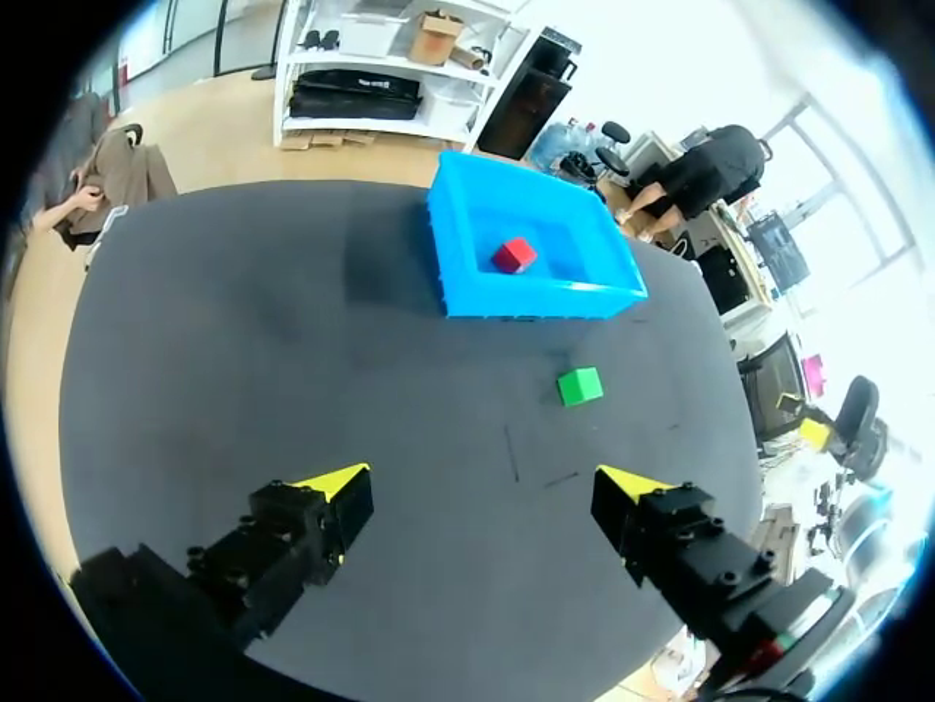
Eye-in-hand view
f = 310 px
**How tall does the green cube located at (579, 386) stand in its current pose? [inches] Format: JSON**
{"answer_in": 1.2}

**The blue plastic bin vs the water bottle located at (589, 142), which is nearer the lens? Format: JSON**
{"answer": "blue plastic bin"}

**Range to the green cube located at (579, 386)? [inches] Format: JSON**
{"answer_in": 10.8}

